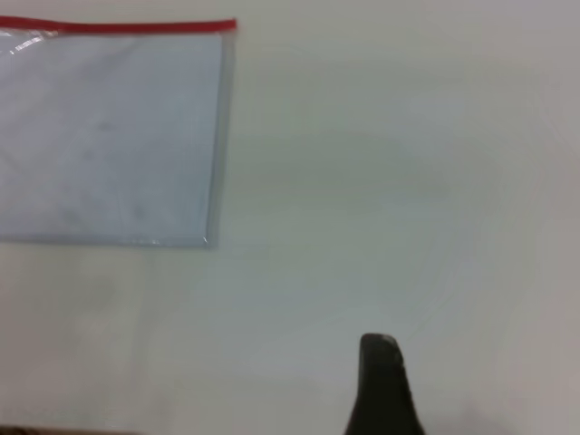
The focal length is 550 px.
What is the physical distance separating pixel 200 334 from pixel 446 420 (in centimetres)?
20.8

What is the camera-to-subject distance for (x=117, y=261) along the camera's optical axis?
0.50 m

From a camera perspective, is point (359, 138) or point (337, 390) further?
point (359, 138)

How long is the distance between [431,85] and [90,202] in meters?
0.34

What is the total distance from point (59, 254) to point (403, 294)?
0.31m

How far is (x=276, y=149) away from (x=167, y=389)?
0.768 feet

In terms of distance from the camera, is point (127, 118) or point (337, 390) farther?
point (127, 118)

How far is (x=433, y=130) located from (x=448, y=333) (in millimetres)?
187

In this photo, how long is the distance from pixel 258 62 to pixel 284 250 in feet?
0.66

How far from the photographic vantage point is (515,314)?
0.45 m

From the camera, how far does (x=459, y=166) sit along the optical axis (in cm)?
49.8

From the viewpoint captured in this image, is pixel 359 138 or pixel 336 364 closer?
pixel 336 364

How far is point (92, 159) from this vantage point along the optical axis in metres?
0.54

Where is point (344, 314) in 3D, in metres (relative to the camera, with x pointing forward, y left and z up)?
(0.463, -0.050, -0.077)

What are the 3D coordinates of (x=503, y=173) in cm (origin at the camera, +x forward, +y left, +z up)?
(49.2, -19.3, 4.3)

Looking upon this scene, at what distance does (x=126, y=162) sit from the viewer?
532 millimetres

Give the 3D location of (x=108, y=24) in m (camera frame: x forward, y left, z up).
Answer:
(0.589, 0.187, 0.209)

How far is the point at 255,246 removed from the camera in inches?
19.36

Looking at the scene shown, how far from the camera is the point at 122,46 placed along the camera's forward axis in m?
0.58

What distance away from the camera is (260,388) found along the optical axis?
0.45m

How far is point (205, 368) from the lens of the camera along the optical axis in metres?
0.46
